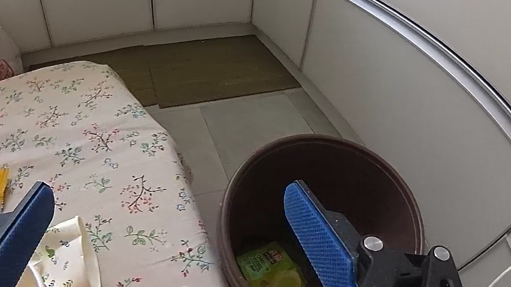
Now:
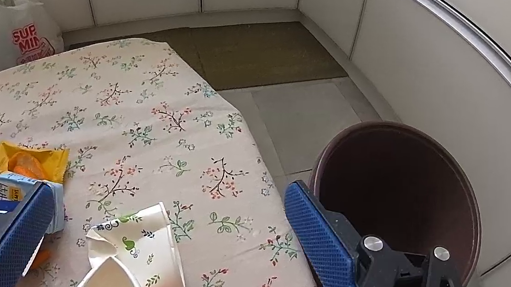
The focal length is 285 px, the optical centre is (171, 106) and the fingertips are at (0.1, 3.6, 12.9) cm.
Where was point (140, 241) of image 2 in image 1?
[59, 250]
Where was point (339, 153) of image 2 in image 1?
[259, 168]
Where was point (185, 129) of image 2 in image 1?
[111, 149]
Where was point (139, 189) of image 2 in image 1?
[66, 204]
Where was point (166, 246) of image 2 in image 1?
[78, 255]
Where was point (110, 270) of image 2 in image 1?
[29, 275]
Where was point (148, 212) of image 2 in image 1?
[65, 224]
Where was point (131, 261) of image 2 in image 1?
[52, 267]
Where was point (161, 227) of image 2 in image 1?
[75, 238]
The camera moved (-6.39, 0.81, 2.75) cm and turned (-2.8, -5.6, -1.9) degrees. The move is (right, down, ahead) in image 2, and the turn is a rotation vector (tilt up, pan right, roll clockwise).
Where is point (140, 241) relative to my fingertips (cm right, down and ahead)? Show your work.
Same point in image 1: (59, 250)
Lens distortion: too large to triangulate
Estimated depth ~ 22.8 cm
Right of the camera ~ -2.7 cm
Down from the camera ~ 11.9 cm
From the fingertips = (right, down, depth) - fingertips = (-2.7, 11.9, 22.8) - (0.1, 3.6, 12.9) = (-2.8, 8.3, 9.9) cm
If I closed now, would that point be between the fingertips? no
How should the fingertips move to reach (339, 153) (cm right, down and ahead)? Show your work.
Same point in image 1: (259, 168)
Lens distortion: too large to triangulate
Estimated depth ~ 29.4 cm
Right of the camera ~ 20.0 cm
Down from the camera ~ 5.7 cm
From the fingertips = (right, down, depth) - fingertips = (20.0, 5.7, 29.4) - (0.1, 3.6, 12.9) = (19.9, 2.1, 16.5) cm
If I closed now, would that point be between the fingertips? no
